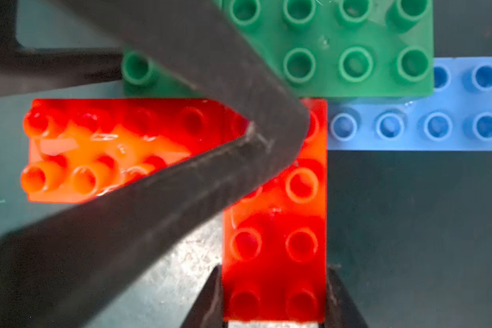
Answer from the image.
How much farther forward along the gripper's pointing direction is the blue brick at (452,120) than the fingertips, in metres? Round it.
Approximately 0.03 m

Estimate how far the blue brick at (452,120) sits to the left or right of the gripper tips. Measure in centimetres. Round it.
7 cm to the right

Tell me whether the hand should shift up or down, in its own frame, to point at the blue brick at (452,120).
Up

